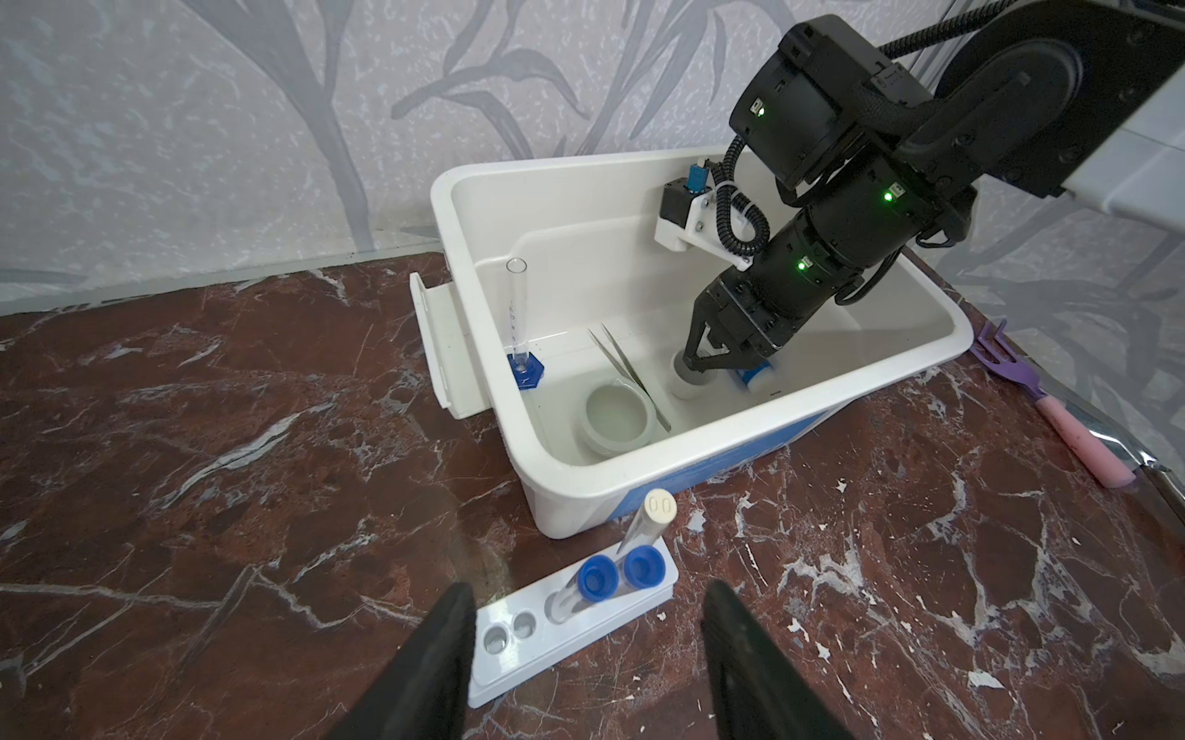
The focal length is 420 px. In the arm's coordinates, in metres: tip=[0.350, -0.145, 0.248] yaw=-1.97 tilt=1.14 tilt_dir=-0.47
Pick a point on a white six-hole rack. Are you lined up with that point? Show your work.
White six-hole rack: pixel (513, 667)
Going straight down, the gripper lands at: (532, 684)
Gap right in the image ≈ -0.014 m
Gap up in the image ≈ 0.005 m
Image right, in the arm's axes = (cos(yaw), sin(yaw)) = (cos(-1.97), sin(-1.97)) = (-0.389, -0.921)
Image up, in the arm's axes = (-sin(yaw), cos(yaw)) = (0.921, -0.389)
Move = gap right × image right + gap up × image up = -0.014 × (-0.389, -0.921) + 0.005 × (0.921, -0.389) = (0.010, 0.011) m
Goal = tip + move = (0.350, -0.145) + (0.010, 0.011) = (0.360, -0.134) m
Distance to move = √(0.010² + 0.011²) = 0.015 m
Lined up (within 0.02 m)? 0.015 < 0.02, so yes
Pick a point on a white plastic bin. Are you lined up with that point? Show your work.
White plastic bin: pixel (576, 211)
Going straight down, the gripper lands at: (532, 684)
Gap right in the image ≈ 0.007 m
Gap up in the image ≈ 0.294 m
Image right, in the arm's axes = (cos(yaw), sin(yaw)) = (cos(-1.97), sin(-1.97)) = (-0.389, -0.921)
Image up, in the arm's axes = (-sin(yaw), cos(yaw)) = (0.921, -0.389)
Move = gap right × image right + gap up × image up = 0.007 × (-0.389, -0.921) + 0.294 × (0.921, -0.389) = (0.268, -0.121) m
Goal = tip + move = (0.350, -0.145) + (0.268, -0.121) = (0.618, -0.266) m
Distance to move = √(0.268² + (-0.121)²) = 0.294 m
Lined up (within 0.02 m)? 0.294 ≥ 0.02, so no
